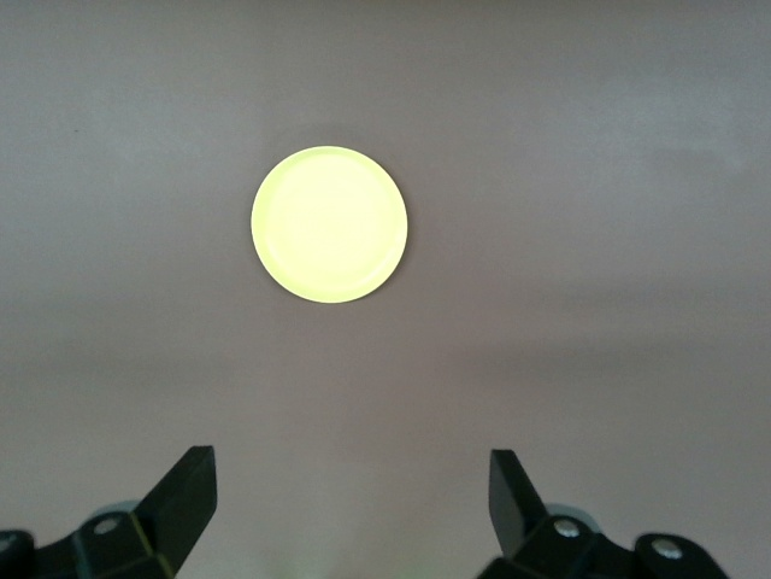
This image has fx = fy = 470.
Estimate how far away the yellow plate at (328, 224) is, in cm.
56.0
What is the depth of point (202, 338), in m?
0.597
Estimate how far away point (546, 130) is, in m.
0.548
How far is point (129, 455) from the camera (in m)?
0.630
